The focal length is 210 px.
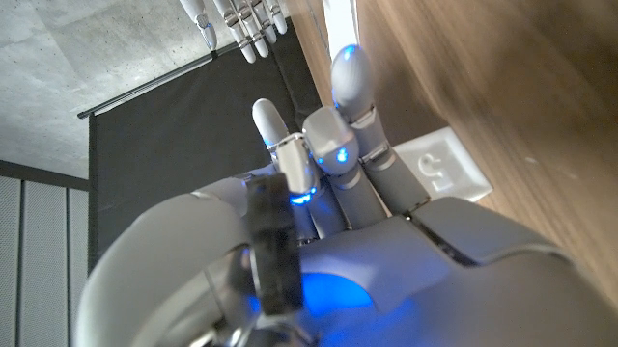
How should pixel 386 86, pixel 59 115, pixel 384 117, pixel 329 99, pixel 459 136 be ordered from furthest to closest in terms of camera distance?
pixel 59 115
pixel 329 99
pixel 384 117
pixel 386 86
pixel 459 136

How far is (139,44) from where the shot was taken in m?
0.797

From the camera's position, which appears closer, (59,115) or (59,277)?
(59,115)

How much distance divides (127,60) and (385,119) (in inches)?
40.49

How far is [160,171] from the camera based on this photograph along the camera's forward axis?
743 millimetres

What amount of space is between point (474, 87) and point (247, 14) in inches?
11.52

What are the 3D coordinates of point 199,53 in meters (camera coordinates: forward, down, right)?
(0.895, -0.482, -0.437)

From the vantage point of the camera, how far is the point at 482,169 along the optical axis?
0.153 metres

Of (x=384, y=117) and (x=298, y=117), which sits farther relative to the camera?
(x=298, y=117)

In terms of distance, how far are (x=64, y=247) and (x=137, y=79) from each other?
1029mm

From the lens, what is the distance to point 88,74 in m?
0.834

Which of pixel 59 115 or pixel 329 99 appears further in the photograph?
pixel 59 115

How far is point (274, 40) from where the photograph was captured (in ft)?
1.124

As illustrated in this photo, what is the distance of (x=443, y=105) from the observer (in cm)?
17.1

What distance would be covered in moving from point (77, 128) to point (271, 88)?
1030mm

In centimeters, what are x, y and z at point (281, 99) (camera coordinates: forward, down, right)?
(74.8, -25.4, -7.9)

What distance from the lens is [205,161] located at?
727 millimetres

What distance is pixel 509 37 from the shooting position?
111mm

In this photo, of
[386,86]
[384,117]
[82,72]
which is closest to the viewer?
[386,86]

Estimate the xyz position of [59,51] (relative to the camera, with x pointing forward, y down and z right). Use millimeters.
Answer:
(739, -403, -841)

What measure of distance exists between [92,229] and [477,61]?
1027 mm

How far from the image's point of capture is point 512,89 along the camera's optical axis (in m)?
0.117

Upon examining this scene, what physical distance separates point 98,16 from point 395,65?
96.0 cm
